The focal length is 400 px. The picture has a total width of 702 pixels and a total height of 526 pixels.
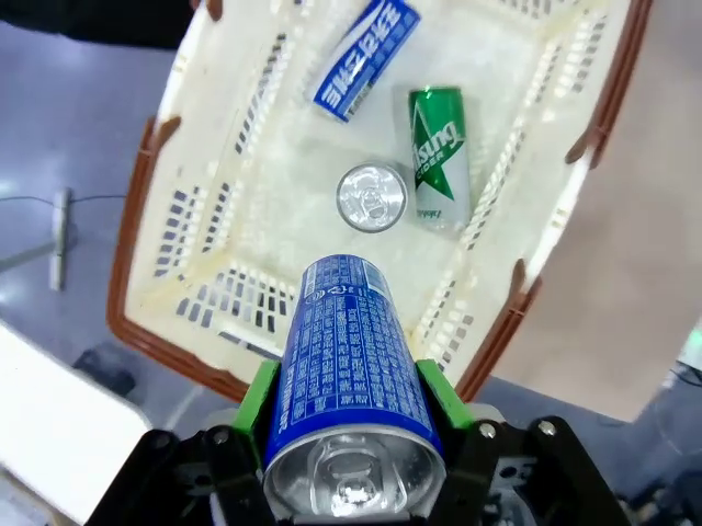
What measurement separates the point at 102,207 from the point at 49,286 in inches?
21.50

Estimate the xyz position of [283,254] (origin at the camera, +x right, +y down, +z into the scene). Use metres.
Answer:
(-0.073, -0.017, 0.435)

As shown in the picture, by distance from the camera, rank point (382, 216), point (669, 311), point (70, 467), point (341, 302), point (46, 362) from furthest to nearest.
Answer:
point (70, 467) > point (46, 362) > point (669, 311) > point (382, 216) > point (341, 302)

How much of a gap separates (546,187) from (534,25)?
22.4 centimetres

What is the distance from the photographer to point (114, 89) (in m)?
1.201

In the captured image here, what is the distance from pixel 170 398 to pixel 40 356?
1106mm

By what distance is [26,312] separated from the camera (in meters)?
1.551

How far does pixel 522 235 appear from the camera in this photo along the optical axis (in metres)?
0.238

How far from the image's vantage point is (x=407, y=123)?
0.380m

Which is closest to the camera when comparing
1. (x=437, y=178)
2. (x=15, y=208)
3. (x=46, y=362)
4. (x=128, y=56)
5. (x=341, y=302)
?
(x=341, y=302)

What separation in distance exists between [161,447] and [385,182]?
22.6 centimetres

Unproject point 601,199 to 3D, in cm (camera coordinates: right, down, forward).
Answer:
(27.8, -7.7, 37.4)

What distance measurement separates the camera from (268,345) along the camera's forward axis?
317mm

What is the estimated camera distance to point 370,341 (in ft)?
0.433

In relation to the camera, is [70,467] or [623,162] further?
[70,467]

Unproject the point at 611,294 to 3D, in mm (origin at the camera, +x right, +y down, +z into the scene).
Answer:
(311, 29, 402)

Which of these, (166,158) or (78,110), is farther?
(78,110)

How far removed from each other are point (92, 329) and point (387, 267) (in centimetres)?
165.0

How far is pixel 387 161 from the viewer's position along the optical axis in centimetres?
39.3

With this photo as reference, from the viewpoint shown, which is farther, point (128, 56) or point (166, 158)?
point (128, 56)

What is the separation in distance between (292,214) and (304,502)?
0.347m

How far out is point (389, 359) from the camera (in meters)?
0.125

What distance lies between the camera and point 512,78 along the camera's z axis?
0.351 meters
